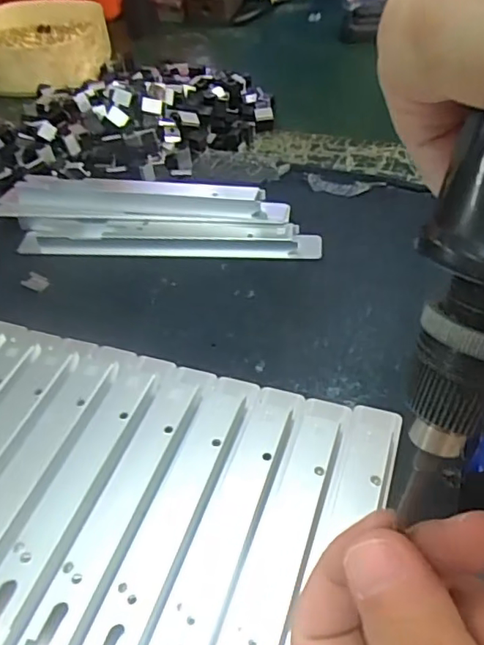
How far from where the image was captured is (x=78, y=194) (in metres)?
0.41

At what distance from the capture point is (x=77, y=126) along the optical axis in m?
0.47

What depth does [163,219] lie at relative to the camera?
401 mm

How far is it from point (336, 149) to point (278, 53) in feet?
0.77

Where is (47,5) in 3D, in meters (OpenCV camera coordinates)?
(-0.223, -0.362, 0.656)

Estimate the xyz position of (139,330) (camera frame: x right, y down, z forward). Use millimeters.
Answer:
(-64, 6, 345)

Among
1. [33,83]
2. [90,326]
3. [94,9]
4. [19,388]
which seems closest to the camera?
[19,388]

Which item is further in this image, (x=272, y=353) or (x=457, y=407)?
(x=272, y=353)

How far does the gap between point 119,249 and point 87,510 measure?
202 mm

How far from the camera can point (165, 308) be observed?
356 mm

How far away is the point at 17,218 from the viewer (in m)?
0.42

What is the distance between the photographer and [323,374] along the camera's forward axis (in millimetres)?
311

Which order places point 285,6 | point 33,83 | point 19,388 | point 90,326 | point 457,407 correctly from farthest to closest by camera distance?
point 285,6, point 33,83, point 90,326, point 19,388, point 457,407

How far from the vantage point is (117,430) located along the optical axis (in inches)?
10.93

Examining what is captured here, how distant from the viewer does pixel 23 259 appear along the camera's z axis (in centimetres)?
40.2

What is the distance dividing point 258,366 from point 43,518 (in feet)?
0.45

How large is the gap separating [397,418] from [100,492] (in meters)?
0.15

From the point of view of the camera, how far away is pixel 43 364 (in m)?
0.31

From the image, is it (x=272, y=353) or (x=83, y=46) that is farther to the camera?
(x=83, y=46)

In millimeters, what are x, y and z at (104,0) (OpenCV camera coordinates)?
(-178, -417, 743)

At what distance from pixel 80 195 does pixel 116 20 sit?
435 mm

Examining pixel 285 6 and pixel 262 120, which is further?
pixel 285 6

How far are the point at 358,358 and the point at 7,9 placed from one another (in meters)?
0.60
